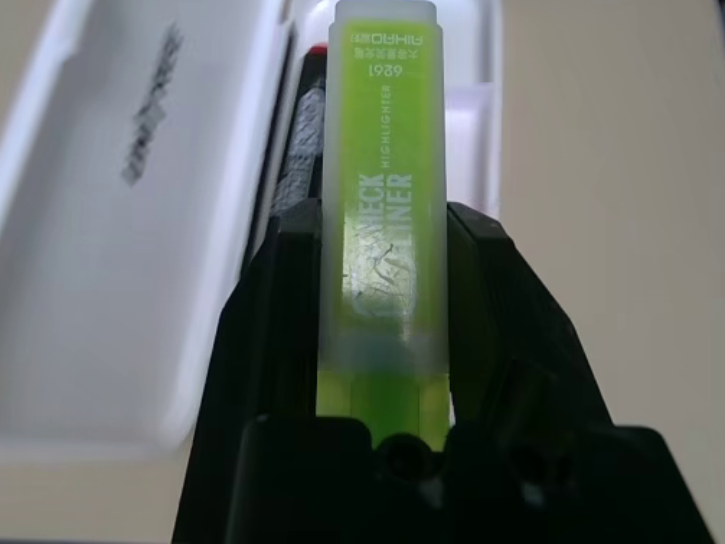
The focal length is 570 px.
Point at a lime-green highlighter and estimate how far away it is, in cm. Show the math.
Pixel: (384, 364)
Edges: (323, 224), (444, 224)
Apparent span = 444 - 323 = 121 px
Real span ≈ 2.2 cm
Depth = focal length × real span / apparent span = 570 × 2.2 / 121 = 10.4 cm
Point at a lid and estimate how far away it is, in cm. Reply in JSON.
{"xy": [91, 277], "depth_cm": 15.0}
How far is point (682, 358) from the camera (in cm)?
17.6
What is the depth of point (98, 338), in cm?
15.2
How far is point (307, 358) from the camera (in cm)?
7.9
